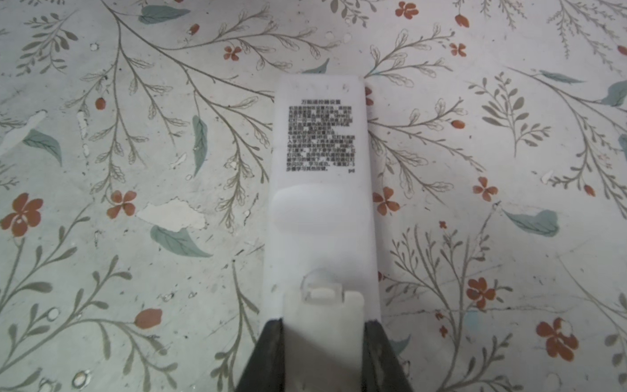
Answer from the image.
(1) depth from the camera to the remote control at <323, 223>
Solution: It's 0.130 meters away.
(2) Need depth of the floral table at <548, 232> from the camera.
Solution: That's 0.150 meters.
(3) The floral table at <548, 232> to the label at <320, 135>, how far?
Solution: They're about 0.125 meters apart.
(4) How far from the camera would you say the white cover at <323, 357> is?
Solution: The camera is 0.097 meters from the white cover at <323, 357>.
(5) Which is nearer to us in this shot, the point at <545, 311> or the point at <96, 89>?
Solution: It's the point at <545, 311>.
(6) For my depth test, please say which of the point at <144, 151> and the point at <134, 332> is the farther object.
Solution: It's the point at <144, 151>.
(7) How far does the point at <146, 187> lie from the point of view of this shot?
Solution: Its depth is about 0.157 meters.
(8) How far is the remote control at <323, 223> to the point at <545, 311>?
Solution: Somewhere around 0.110 meters.
